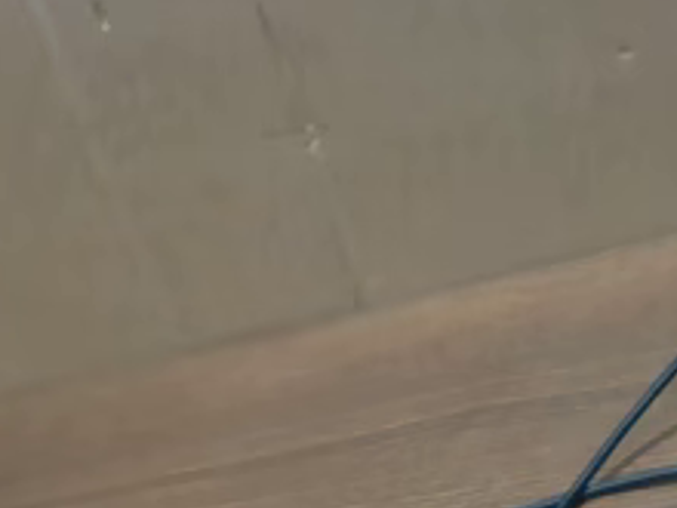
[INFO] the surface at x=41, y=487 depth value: 0.585 m
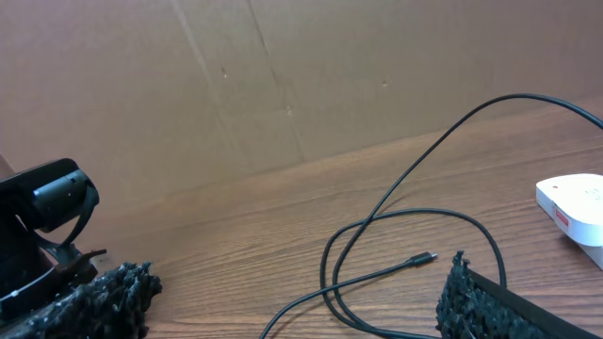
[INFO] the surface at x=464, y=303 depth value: 0.083 m
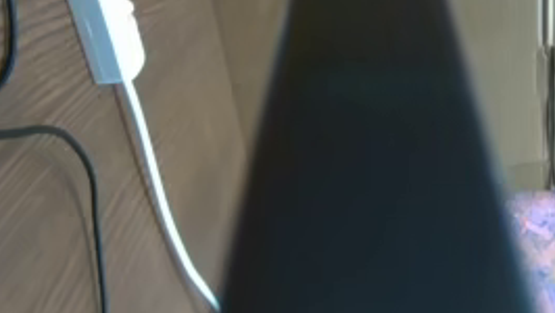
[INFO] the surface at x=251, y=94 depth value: 0.980 m
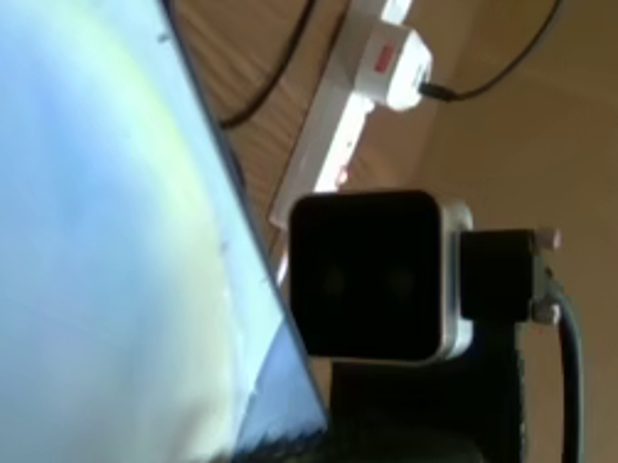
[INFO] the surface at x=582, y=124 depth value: 0.919 m
